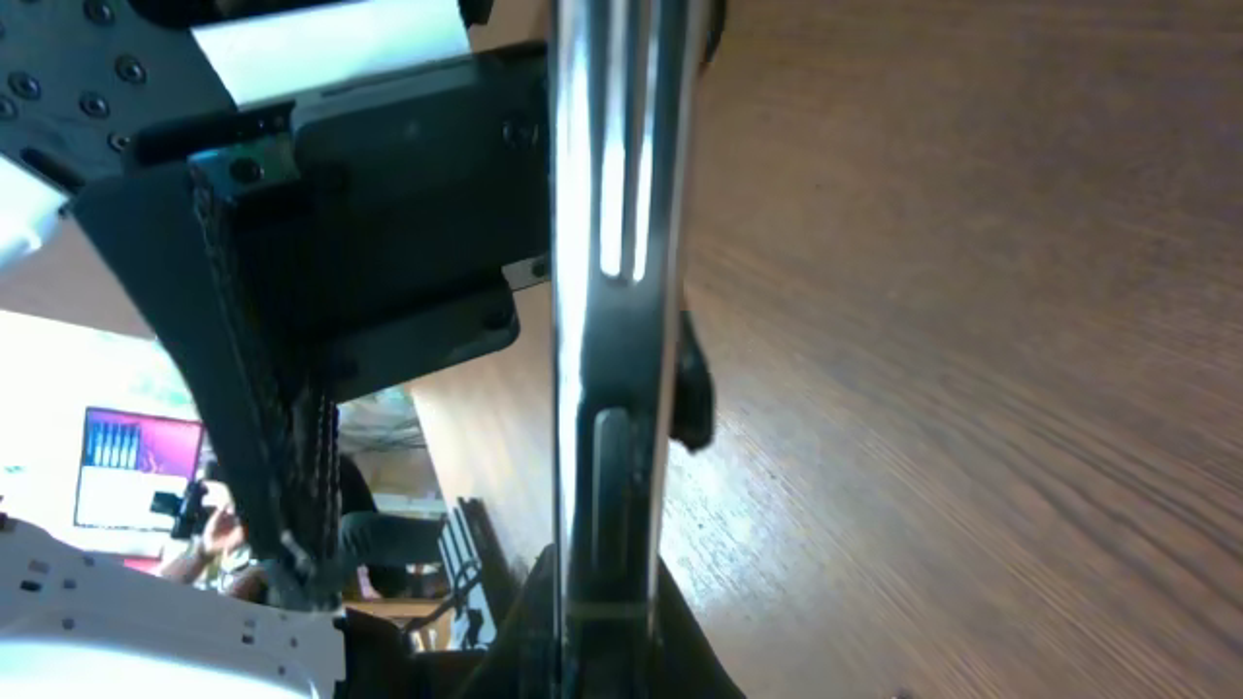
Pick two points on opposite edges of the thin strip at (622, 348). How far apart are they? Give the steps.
Physical size ≈ 1.1 cm
Opposite edges: (555, 344), (677, 352)
Size in pixels = √((677 − 555)² + (352 − 344)²) = 122 px
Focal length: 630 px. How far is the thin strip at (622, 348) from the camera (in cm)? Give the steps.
Distance = focal length × physical size ÷ size in pixels = 630 × 1.1 ÷ 122 = 5.7 cm
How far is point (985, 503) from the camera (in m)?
0.24
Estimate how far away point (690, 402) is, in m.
0.10
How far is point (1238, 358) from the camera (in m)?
0.19
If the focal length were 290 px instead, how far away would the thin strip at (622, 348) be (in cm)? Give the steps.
Distance = focal length × physical size ÷ size in pixels = 290 × 1.1 ÷ 122 = 2.6 cm
